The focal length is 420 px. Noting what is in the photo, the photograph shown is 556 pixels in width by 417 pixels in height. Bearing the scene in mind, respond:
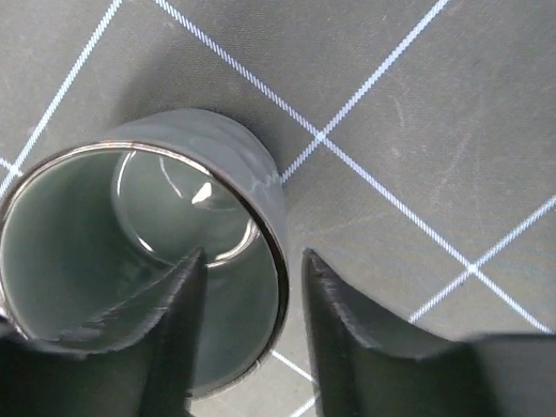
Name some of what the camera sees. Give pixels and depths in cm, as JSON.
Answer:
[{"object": "cup", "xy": [132, 219], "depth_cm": 20.6}]

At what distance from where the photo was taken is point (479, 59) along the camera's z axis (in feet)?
0.589

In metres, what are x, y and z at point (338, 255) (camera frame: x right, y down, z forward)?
(0.030, 0.024, 0.214)

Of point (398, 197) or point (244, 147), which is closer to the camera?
point (244, 147)

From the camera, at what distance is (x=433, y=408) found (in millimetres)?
31

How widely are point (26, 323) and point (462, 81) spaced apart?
0.628ft

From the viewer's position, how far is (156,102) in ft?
0.616

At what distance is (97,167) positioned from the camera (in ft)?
0.559

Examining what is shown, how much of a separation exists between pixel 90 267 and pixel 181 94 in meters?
0.084

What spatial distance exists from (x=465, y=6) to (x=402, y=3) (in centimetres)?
2.6

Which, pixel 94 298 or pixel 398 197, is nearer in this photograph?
pixel 94 298

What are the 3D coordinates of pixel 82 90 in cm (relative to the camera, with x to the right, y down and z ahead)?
(-8.9, -5.4, 18.6)

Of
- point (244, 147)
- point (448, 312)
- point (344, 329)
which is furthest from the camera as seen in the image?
point (448, 312)

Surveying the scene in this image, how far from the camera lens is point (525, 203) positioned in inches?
7.99

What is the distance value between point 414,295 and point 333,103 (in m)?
0.110

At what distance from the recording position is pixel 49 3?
0.567ft

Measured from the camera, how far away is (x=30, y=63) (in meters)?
0.182

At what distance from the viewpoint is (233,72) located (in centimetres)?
18.3
